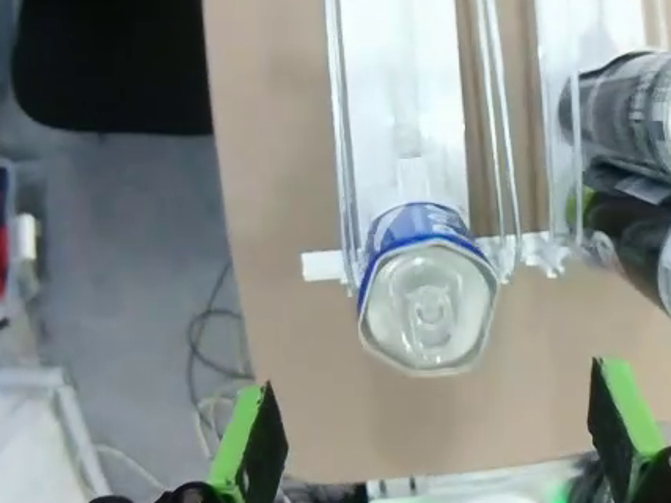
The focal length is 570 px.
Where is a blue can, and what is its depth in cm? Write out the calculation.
Position in the image: (431, 283)
Opposite edges: (364, 278), (494, 299)
Apparent size = sqrt((494 - 364)**2 + (299 - 278)**2) = 132 px
True size ~ 4.7 cm
Depth = focal length * true size / apparent size = 570 * 4.7 / 132 = 20.3 cm
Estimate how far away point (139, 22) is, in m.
0.752
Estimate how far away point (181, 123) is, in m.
0.809
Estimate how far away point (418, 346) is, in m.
0.199
